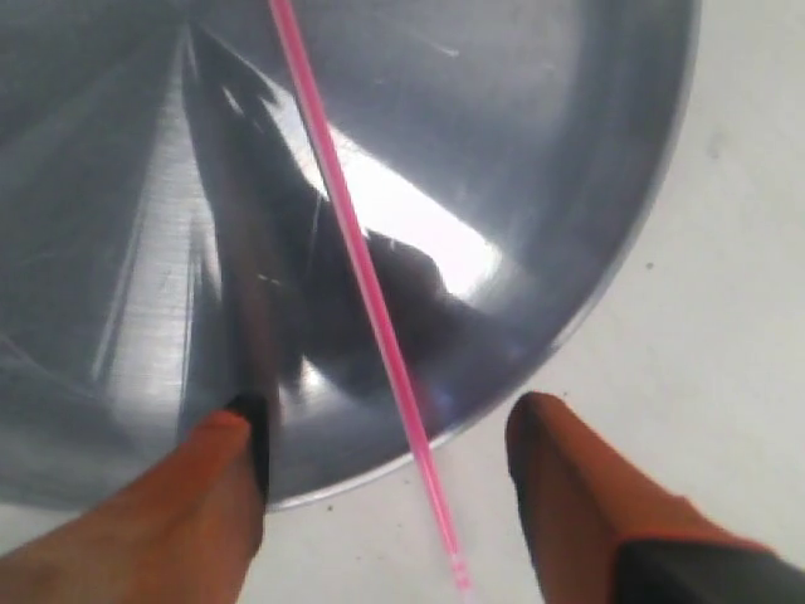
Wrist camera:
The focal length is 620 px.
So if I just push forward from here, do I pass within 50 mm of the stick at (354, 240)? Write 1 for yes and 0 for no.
1

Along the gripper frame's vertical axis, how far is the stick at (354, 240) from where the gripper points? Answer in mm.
up by 22

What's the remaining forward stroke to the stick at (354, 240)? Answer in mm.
61

